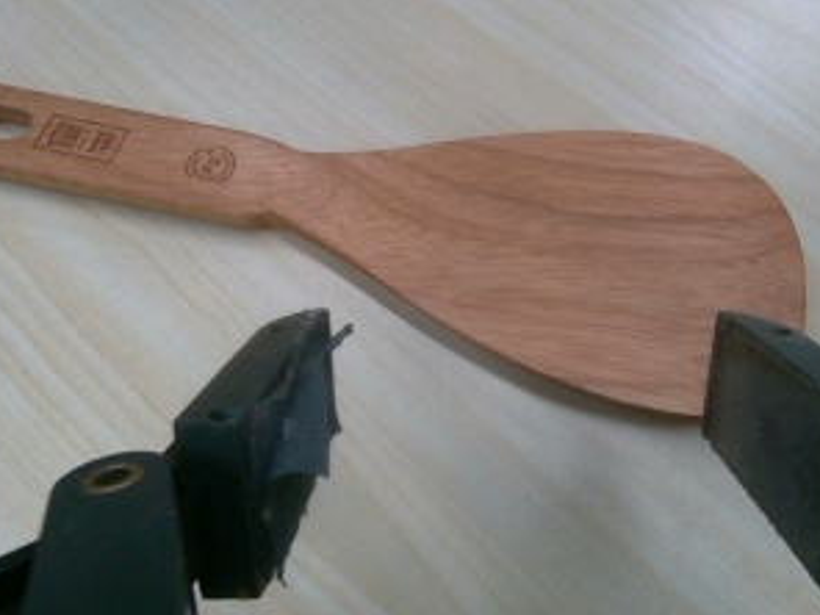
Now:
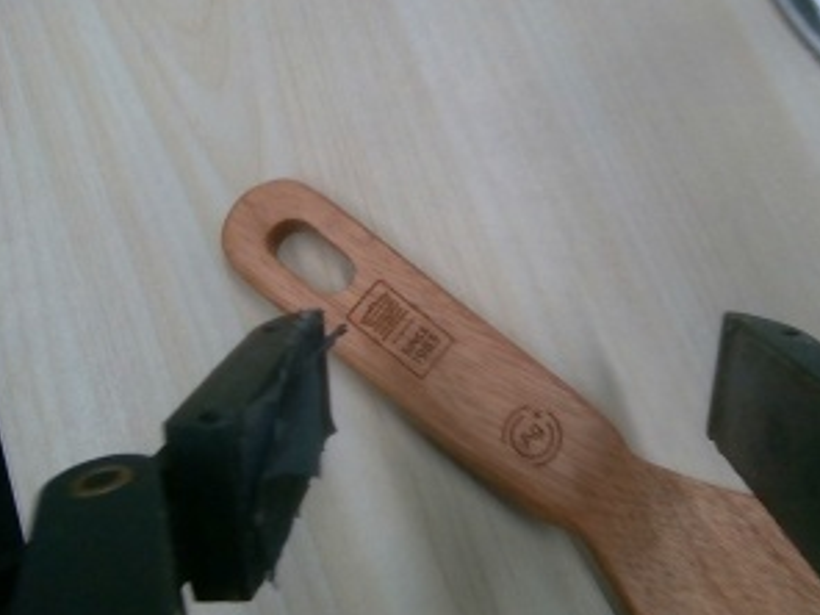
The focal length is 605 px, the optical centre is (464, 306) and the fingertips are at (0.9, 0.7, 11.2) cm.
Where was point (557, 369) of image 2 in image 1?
[215, 121]
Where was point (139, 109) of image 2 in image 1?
out of view
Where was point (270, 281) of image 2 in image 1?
out of view
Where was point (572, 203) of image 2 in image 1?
[206, 36]
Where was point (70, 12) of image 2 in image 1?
out of view
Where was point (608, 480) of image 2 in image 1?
[280, 171]
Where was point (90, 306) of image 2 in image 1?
out of view
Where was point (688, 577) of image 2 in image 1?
[372, 212]
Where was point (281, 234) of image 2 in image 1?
out of view
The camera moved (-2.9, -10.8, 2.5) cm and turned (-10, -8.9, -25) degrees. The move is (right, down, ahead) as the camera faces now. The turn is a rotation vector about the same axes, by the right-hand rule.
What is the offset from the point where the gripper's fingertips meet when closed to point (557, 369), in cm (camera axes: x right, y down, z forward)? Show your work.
In image 1: (215, 121)
Lens distortion: small
Corrected for the turn = (215, 121) rotated by (10, 8.9, 25) degrees = (427, -63)
Shift in y = -63 - 369 = -432 px
Pixels from centre = -63 - 306 = -369 px
Depth = (focal length × move down - pixels from centre × move ahead) / shift = (605 × (-10.8) - (-369) × 2.5) / (-432) = (-6534 - (-922.5)) / (-432) = -5611.5 / (-432) = 13.0 cm
Right of the camera = (x - centre x) × depth / focal length = (557 - 464) × 13.0 / 605 = 2.0 cm
Down from the camera = (y - centre y) × depth / focal length = (369 - 306) × 13.0 / 605 = 1.4 cm
From the fingertips = (right, down, depth) - fingertips = (2.0, 1.4, 13.0) - (0.9, 0.7, 11.2) = (1.1, 0.7, 1.8) cm
Would the fingertips close on that exact spot? maybe
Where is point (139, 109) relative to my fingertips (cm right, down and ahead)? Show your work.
In image 1: out of view, so can't triangulate
Depth ≈ 14.3 cm
Right of the camera = (x - centre x) × depth / focal length = (139 - 464) × 14.3 / 605 = -7.7 cm
Down from the camera = (y - centre y) × depth / focal length = (109 - 306) × 14.3 / 605 = -4.7 cm
From the fingertips = (right, down, depth) - fingertips = (-7.7, -4.7, 14.3) - (0.9, 0.7, 11.2) = (-8.6, -5.4, 3.1) cm
Would the fingertips close on that exact spot? no
